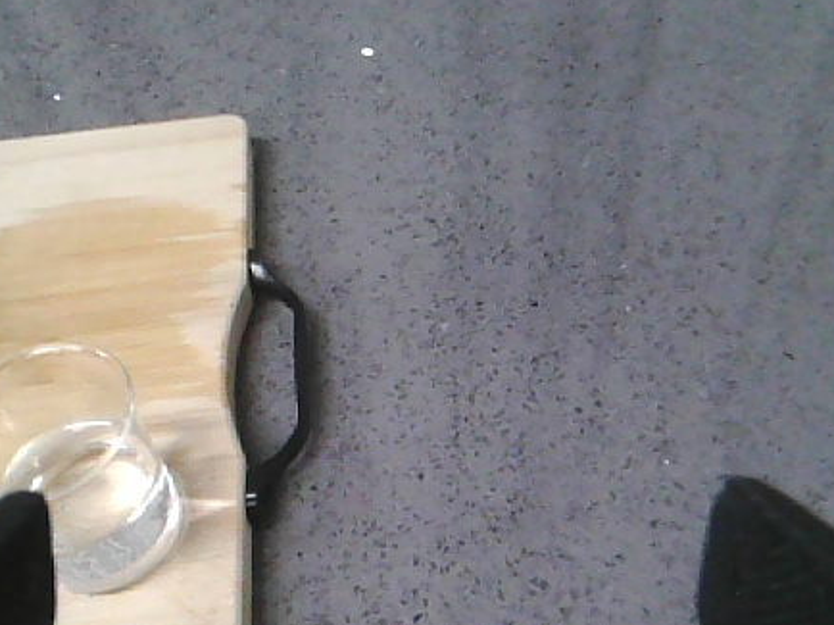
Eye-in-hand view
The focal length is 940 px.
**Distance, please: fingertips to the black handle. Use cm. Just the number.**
18.8

